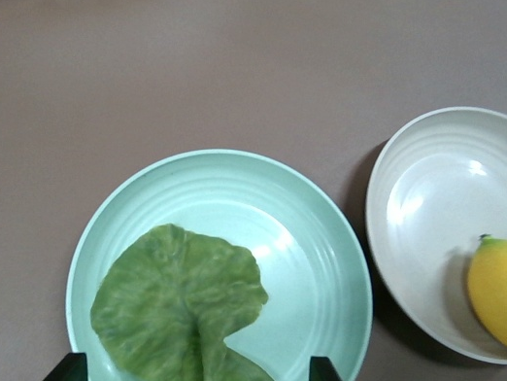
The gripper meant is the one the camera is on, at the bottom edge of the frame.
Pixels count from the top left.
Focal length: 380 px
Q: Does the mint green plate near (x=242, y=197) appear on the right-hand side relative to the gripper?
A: Yes.
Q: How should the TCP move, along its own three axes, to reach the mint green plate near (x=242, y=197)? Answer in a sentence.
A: The fingertips will meet the mint green plate near (x=242, y=197) after a gripper-frame move of 1.0 inches right, 3.0 inches up and 4.9 inches forward.
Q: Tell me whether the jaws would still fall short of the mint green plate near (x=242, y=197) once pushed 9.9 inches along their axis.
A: No.
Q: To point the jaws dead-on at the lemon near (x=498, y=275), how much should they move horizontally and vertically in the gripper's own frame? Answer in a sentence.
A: Move 8.0 inches right and 0.9 inches up to align with the lemon near (x=498, y=275).
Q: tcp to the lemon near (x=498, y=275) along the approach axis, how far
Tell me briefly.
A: Approx. 3.9 inches.
